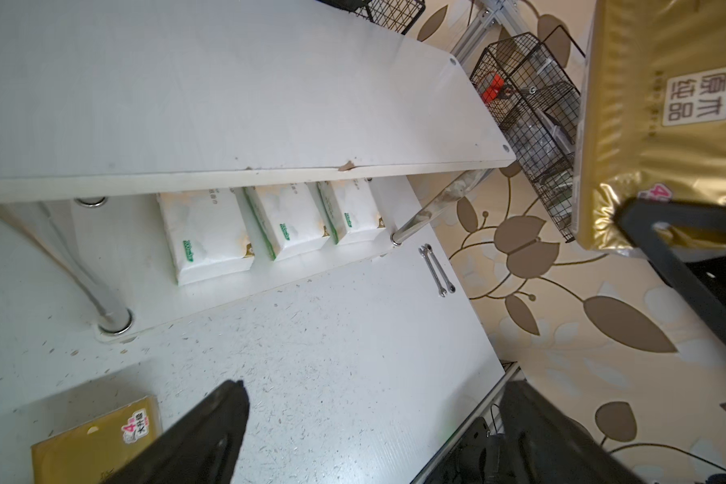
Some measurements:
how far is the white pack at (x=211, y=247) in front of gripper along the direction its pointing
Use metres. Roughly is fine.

0.24

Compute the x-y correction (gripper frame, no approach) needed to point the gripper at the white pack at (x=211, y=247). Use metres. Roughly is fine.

left: 0.21, down: 0.07

